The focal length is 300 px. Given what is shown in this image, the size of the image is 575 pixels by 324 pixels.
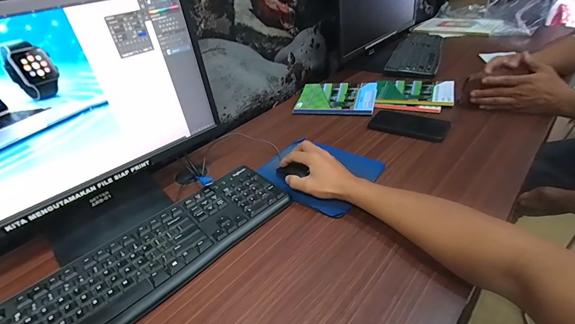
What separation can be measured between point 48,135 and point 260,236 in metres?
0.34

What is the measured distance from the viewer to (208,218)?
1.621 ft

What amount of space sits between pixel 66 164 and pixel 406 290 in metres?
0.52

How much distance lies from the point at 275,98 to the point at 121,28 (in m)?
0.51

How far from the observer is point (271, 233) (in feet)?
1.55

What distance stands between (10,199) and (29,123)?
112mm

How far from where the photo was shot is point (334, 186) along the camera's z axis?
483 mm

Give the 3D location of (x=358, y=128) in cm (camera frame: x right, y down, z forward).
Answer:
(16.7, -7.8, 71.2)

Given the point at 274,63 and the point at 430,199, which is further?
the point at 274,63

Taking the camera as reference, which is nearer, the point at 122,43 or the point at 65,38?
the point at 65,38

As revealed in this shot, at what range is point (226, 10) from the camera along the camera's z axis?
70.2 cm

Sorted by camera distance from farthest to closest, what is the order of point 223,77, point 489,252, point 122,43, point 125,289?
1. point 223,77
2. point 122,43
3. point 125,289
4. point 489,252

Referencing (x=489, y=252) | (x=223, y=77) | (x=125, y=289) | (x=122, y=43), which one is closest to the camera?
(x=489, y=252)

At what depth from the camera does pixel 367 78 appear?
3.455 feet

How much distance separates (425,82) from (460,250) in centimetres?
63.0

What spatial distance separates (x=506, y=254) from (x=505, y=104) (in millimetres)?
513

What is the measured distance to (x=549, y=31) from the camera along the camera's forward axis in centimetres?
133.8

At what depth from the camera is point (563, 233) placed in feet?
2.93

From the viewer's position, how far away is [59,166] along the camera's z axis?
1.493 feet

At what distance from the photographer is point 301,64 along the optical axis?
3.093 ft

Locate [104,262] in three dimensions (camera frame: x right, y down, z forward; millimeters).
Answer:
(-267, 147, 441)

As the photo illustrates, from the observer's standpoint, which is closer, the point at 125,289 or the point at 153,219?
the point at 125,289

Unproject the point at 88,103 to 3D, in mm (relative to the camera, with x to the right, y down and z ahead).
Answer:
(-299, -88, 455)
